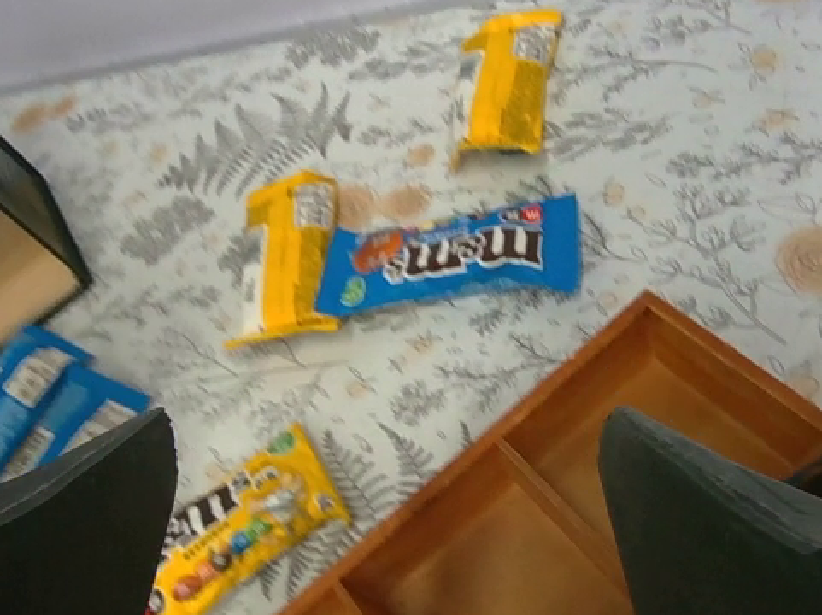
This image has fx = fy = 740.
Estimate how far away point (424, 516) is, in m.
0.30
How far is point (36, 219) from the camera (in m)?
0.50
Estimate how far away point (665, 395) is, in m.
0.32
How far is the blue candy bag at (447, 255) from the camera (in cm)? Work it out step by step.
Actual size ≈ 13.8 cm
Edge pixels: (324, 269), (577, 242)
Size in the image = √((577 - 324)² + (269 - 242)²) = 254 px
Depth = focal length · actual size / size in the image = 740 · 13.8 / 254 = 40.2 cm
